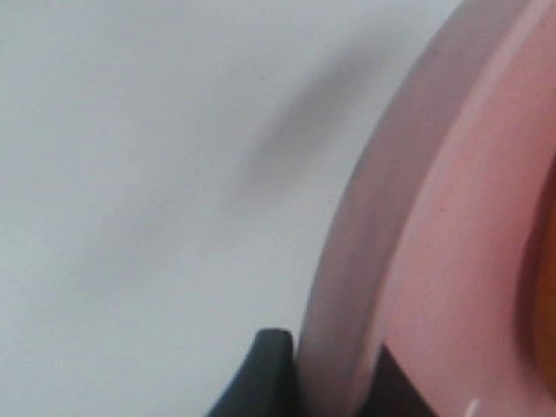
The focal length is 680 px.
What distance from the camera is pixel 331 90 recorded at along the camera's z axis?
0.26m

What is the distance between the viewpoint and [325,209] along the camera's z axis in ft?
0.88

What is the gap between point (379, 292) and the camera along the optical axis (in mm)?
85

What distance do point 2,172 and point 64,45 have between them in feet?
0.14

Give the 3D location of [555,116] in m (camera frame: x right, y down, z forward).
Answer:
(0.059, -0.020, 0.142)

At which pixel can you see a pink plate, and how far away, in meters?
[451, 213], 0.133 meters

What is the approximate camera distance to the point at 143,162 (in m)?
0.23

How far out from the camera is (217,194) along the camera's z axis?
9.67 inches

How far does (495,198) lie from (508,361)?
1.53 inches

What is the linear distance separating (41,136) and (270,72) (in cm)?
8.2

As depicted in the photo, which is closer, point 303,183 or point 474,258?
point 474,258

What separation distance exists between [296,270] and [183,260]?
0.155 feet

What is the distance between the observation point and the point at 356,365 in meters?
0.09

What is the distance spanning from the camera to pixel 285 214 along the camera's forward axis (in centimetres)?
26.1

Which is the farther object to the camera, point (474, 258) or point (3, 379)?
point (3, 379)

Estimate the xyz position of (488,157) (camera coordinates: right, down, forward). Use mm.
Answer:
(42, -10, 135)

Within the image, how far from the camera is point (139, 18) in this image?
0.731 feet

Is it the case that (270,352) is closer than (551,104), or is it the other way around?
(270,352)
